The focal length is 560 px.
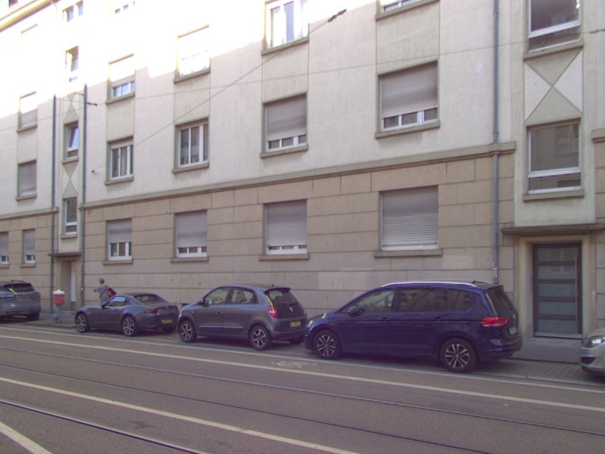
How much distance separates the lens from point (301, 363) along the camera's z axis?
11.0 m

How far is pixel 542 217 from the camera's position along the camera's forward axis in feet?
44.8

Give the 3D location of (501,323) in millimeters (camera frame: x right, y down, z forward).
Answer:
(3515, 1681, 10212)

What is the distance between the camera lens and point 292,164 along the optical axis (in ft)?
58.2

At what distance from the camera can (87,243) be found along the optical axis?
23466 millimetres

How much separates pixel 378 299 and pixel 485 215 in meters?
3.66

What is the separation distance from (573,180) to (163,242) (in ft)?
44.2

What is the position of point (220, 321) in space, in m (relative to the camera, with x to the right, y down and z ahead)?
(-2.06, 2.30, 13.84)

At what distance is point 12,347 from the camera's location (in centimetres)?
1278

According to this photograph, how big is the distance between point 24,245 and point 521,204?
2271 cm

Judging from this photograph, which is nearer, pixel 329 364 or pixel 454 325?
pixel 454 325

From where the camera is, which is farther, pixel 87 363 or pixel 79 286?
pixel 79 286

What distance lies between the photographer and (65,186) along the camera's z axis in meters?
24.8

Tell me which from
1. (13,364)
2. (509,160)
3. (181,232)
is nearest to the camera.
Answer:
(13,364)

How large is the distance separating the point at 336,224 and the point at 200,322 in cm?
497

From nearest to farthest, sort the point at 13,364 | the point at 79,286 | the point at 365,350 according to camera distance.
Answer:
the point at 13,364 < the point at 365,350 < the point at 79,286

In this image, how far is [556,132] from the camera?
53.1 feet

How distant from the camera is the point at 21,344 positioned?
13.6 meters

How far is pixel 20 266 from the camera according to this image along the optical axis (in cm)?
2642

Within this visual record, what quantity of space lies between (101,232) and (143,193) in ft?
9.38

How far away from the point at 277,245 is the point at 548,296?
26.0 feet

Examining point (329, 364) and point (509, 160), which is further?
point (509, 160)

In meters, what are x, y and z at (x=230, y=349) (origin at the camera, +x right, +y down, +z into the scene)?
(-1.79, 2.95, 13.73)
